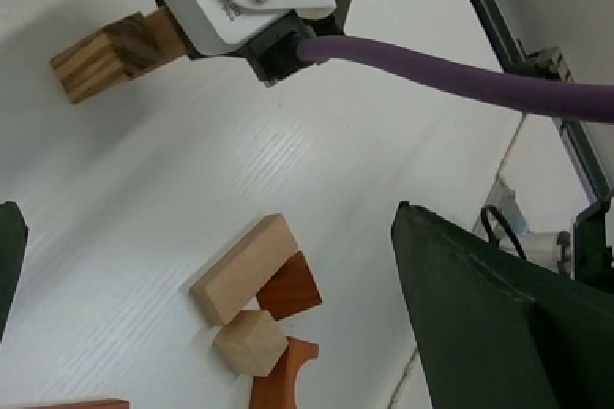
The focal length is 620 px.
Please report the left/right offset of the pale tan wooden block at column 253, row 341 from the gripper.
Right by 0.8 inches.
What forward advance puts the fingertips level with the pale tan wooden block at column 253, row 341?
[A] 4.1 inches
[B] 2.7 inches
[C] 6.1 inches
B
